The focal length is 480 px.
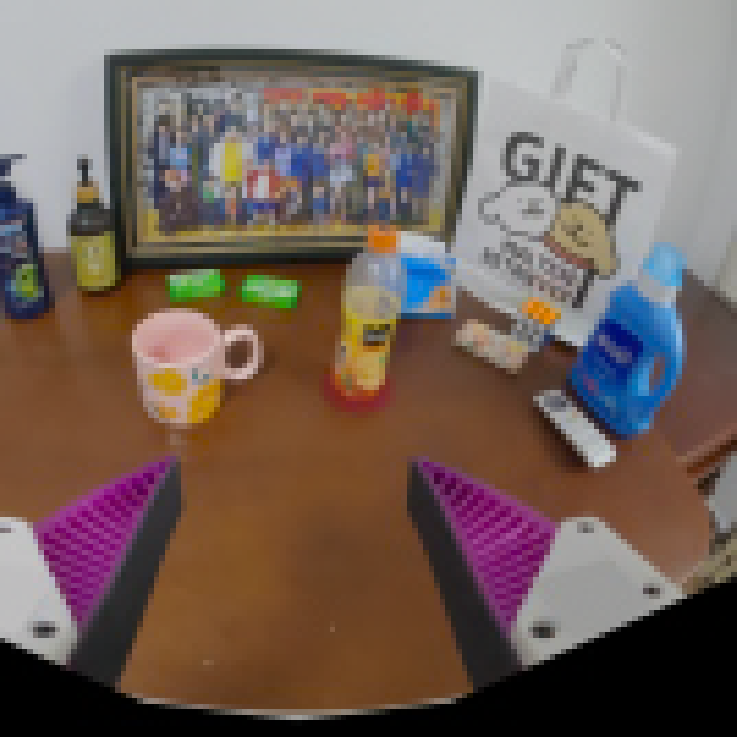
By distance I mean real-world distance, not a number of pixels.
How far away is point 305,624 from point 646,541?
0.389 meters

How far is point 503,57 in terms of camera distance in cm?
72.8

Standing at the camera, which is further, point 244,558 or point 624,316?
point 624,316

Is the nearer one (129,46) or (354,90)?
(129,46)

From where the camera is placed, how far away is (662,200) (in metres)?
0.547

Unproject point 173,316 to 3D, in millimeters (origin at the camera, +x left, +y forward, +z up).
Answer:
(212, 492, 53)

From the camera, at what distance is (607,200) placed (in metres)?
0.594

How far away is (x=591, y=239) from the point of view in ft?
2.087

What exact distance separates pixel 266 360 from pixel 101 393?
21.5cm

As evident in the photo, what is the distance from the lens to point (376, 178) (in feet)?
2.519

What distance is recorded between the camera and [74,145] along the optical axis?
1.997ft

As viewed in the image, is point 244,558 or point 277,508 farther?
point 277,508

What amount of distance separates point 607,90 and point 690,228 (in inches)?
25.05

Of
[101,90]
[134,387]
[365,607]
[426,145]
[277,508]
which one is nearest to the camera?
[365,607]

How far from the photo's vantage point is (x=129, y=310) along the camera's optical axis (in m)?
0.638

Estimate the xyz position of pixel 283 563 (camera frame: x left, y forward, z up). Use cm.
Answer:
(7.2, 41.4, -18.3)

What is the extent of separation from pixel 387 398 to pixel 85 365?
1.272ft

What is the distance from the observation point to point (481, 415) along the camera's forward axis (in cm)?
59.3

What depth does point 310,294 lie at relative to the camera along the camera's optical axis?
2.411 ft

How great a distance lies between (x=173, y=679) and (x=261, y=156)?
70.4cm

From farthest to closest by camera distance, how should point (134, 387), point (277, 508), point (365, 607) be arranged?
point (134, 387) > point (277, 508) > point (365, 607)

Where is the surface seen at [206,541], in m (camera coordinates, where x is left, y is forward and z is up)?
(0.144, 0.414, -0.168)

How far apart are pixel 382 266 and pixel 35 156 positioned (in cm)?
62.0
